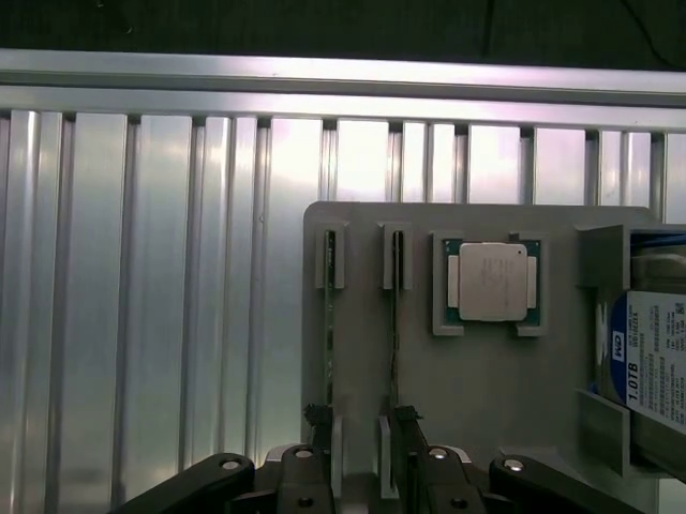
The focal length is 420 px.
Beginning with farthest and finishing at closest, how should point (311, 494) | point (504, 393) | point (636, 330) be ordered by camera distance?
point (504, 393)
point (636, 330)
point (311, 494)

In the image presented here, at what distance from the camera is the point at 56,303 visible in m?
0.253

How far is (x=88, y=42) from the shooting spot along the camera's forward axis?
1108mm

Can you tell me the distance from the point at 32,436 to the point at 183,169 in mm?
185

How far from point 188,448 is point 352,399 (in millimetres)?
104

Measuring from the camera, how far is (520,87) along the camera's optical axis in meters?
0.255

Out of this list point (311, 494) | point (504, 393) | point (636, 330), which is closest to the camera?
point (311, 494)

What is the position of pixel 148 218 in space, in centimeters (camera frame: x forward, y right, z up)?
(25.4, -11.7, 2.6)

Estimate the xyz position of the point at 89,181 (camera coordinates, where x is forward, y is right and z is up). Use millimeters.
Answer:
(254, -153, 49)

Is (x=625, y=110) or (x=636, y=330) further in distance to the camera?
(x=625, y=110)

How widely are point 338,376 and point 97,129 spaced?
20.9 cm

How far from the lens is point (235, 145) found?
25.6cm

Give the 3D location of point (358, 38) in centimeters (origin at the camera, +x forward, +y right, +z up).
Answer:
(112.0, 4.4, 59.9)

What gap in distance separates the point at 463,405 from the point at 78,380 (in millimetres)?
229

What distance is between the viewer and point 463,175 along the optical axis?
256mm

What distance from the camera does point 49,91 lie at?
0.840 ft

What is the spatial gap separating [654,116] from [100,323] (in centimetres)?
36.0

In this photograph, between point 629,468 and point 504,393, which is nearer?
point 629,468

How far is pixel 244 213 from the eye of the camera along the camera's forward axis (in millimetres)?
255

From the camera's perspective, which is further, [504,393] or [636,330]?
[504,393]

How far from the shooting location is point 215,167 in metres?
0.256

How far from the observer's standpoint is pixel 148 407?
251 mm

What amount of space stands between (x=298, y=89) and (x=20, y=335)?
22.5cm
